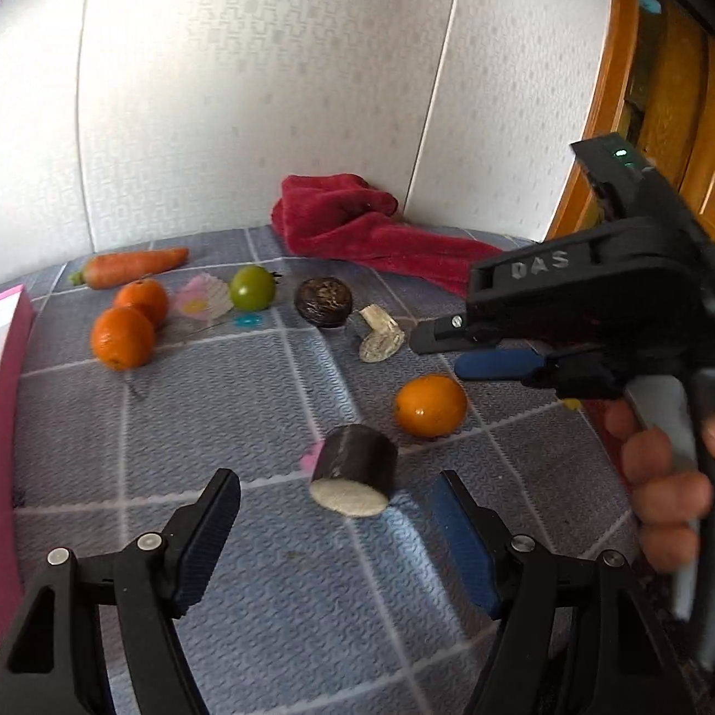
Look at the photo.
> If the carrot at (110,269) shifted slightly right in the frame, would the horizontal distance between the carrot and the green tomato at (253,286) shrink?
Yes
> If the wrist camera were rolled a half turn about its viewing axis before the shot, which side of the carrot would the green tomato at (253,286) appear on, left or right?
Left
